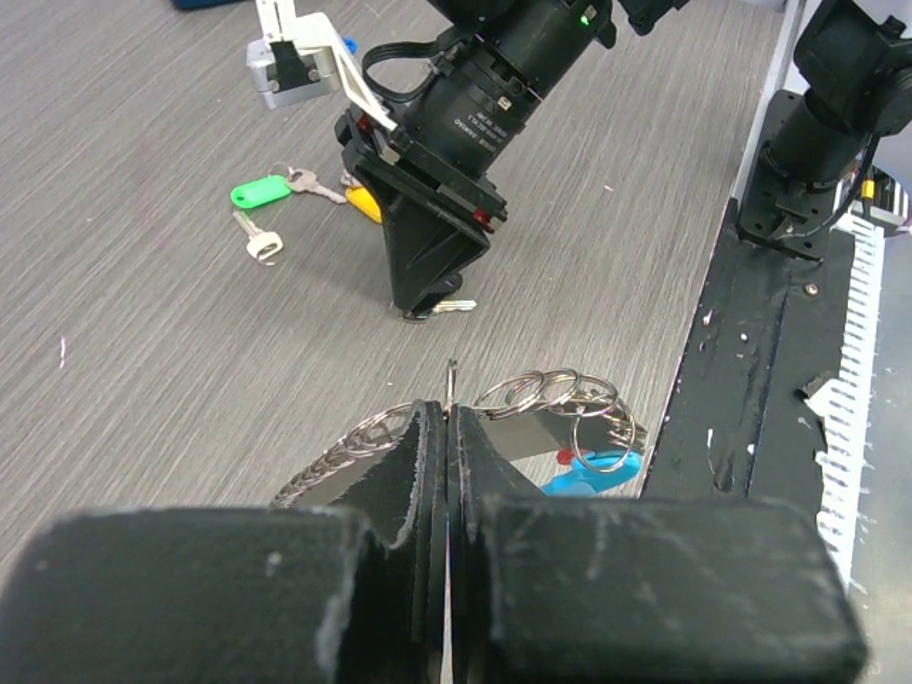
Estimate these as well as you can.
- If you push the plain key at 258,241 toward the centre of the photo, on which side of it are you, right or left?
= left
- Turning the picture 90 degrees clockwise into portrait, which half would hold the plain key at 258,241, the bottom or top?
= top
